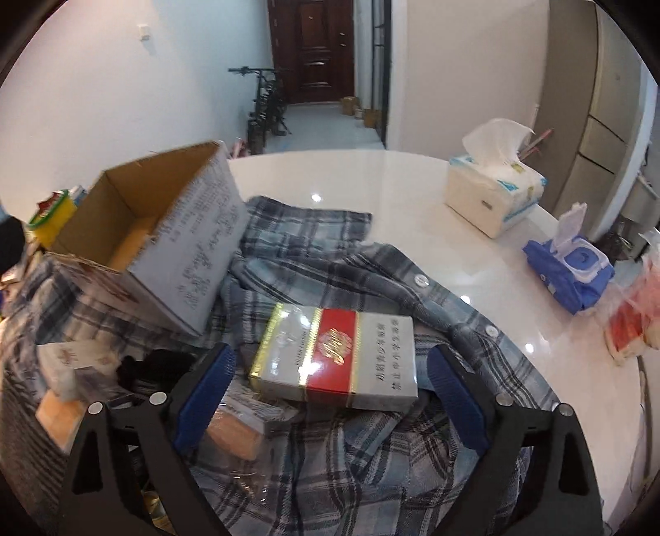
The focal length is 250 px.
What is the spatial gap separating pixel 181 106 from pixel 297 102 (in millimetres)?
2780

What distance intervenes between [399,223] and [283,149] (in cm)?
220.8

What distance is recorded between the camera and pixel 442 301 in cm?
19.7

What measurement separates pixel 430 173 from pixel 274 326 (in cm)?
33.3

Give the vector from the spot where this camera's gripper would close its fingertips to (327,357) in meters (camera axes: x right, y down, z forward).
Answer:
(-0.002, 0.008, 0.003)

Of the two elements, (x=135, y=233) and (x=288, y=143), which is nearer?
(x=135, y=233)

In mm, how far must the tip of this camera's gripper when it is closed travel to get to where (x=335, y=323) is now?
20

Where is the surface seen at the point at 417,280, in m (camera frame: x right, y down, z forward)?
(0.076, 0.005, 0.210)

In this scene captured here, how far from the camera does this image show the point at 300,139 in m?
2.275

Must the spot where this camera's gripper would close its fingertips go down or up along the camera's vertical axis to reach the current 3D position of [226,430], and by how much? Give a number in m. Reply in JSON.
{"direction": "down", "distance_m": 0.044}

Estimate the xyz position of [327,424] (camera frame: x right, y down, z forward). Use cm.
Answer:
(-0.1, 9.2, 13.8)

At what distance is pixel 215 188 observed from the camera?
0.175 meters

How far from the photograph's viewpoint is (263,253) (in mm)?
229

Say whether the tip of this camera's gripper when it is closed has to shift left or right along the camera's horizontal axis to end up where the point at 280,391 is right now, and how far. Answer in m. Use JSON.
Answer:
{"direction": "left", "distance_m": 0.027}

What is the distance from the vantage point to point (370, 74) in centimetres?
219.5

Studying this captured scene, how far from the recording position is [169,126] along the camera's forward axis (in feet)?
3.251

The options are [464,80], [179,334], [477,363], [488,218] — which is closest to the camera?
[477,363]

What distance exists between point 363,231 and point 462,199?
13.2 cm

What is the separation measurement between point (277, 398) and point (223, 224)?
145 mm

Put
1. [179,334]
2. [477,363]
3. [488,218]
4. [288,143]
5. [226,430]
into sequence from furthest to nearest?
[288,143] > [488,218] > [179,334] > [477,363] > [226,430]

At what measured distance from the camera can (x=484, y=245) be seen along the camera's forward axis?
9.67 inches

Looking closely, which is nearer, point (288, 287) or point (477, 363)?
point (477, 363)

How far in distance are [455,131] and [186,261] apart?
160.4 centimetres

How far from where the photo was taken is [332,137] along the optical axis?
2282 millimetres

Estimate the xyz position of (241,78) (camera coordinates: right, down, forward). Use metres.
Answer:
(-0.842, -1.911, 1.796)

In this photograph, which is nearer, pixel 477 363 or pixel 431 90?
pixel 477 363

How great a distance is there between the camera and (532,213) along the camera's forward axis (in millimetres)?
284
